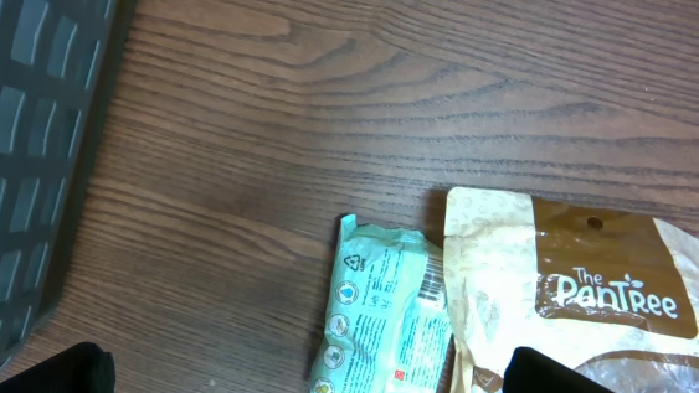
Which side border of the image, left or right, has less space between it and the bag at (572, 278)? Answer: right
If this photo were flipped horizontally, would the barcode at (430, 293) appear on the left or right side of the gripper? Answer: left
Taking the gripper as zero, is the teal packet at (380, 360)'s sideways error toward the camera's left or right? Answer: right
